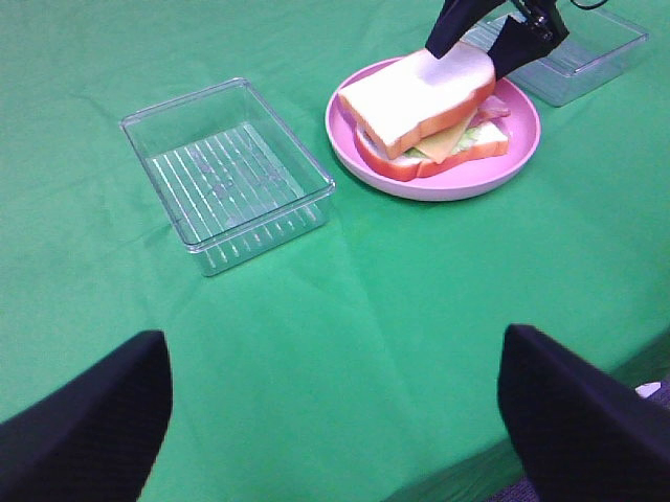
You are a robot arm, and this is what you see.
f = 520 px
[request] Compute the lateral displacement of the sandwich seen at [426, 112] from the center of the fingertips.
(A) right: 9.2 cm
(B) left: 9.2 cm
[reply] (A)
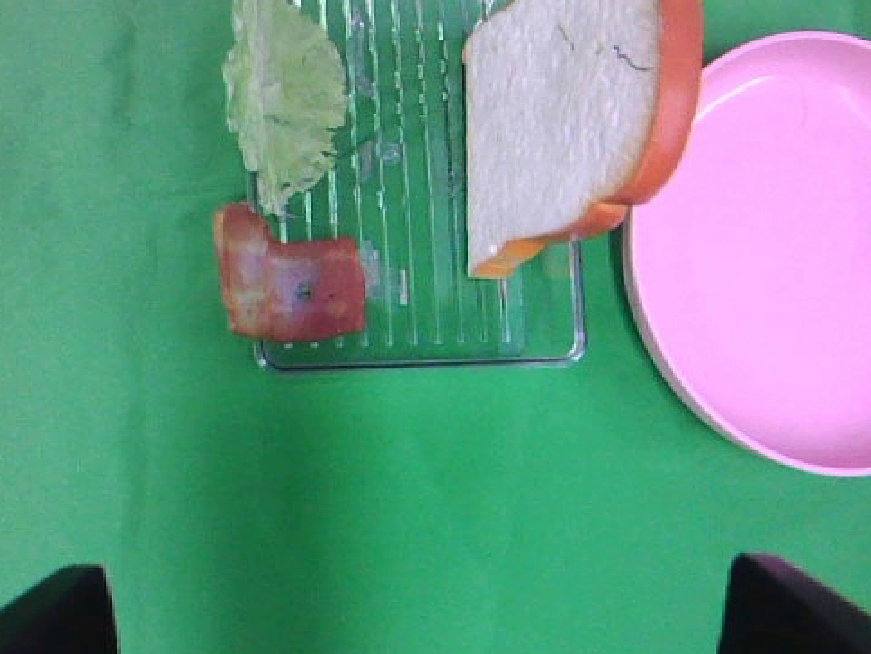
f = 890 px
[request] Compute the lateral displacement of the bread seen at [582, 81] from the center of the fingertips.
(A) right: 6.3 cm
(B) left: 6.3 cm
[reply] (A)
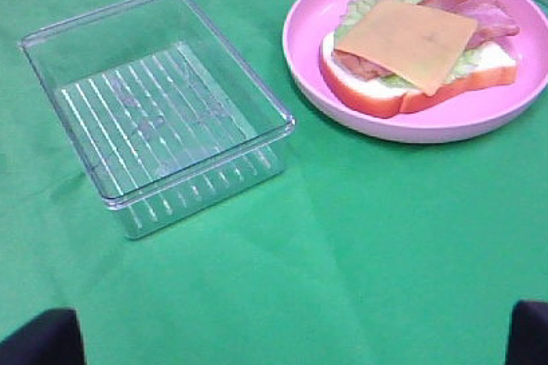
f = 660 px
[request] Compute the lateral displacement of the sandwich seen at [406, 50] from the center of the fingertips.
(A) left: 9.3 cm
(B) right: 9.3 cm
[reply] (B)
